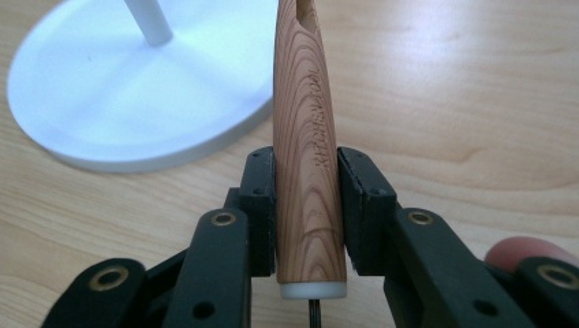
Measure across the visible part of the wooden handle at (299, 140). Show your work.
Real size: about 2.0 cm
Edge pixels: (274, 142), (335, 139)
Size in pixels = sqrt((335 - 274)^2 + (142 - 139)^2) = 61 px
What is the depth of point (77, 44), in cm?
21.7
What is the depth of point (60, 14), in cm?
23.5
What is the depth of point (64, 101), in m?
0.190
